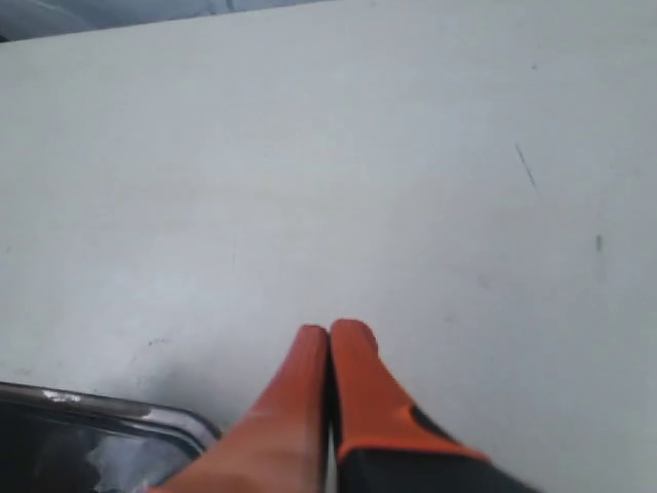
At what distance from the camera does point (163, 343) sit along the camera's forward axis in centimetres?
34.5

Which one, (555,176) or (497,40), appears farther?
(497,40)

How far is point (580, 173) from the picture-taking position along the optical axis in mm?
285

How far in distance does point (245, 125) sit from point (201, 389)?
0.636ft

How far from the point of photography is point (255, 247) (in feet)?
1.13

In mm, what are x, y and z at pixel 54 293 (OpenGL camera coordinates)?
(-216, -55, -406)

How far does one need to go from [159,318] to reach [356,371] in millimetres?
292

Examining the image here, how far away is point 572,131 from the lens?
0.974 feet

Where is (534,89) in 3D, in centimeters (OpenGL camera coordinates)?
(12.9, 8.3, -31.7)

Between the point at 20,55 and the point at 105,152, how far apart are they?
22.7 centimetres

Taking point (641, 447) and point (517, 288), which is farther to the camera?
point (517, 288)

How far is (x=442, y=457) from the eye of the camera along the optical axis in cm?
6.6

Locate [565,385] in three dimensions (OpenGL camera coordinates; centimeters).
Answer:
(11.4, -7.8, -24.6)

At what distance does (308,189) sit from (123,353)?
17.3 centimetres

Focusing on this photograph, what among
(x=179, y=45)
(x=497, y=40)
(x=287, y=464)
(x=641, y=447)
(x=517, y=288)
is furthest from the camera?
(x=179, y=45)

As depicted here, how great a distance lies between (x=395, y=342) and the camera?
28.3 centimetres

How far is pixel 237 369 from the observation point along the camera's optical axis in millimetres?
315

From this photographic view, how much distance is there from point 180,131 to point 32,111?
20.7 centimetres

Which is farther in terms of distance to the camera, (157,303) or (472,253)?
(157,303)

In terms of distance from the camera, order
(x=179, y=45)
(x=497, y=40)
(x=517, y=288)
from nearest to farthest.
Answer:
(x=517, y=288) → (x=497, y=40) → (x=179, y=45)

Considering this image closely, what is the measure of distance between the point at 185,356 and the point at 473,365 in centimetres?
18.4

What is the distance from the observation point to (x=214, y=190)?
0.38 metres

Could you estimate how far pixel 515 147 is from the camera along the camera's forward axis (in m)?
0.30
